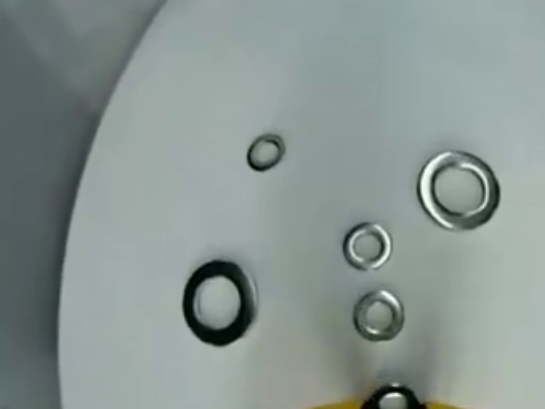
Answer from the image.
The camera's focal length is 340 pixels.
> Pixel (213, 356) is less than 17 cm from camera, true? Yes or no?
yes
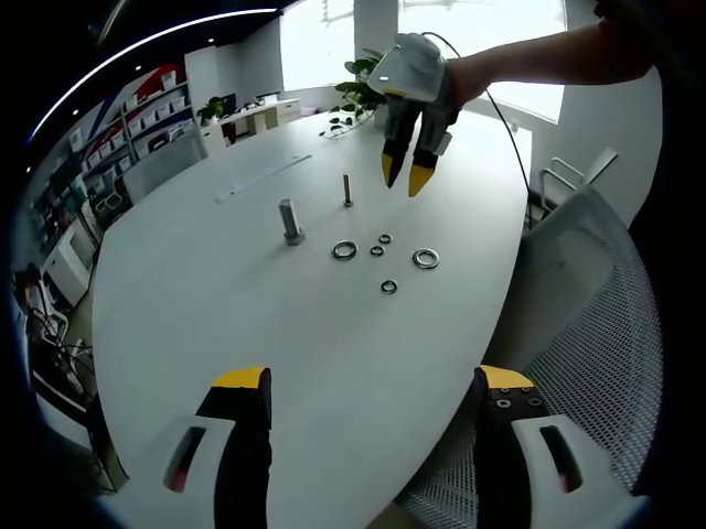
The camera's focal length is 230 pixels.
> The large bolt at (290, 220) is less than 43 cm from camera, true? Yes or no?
yes
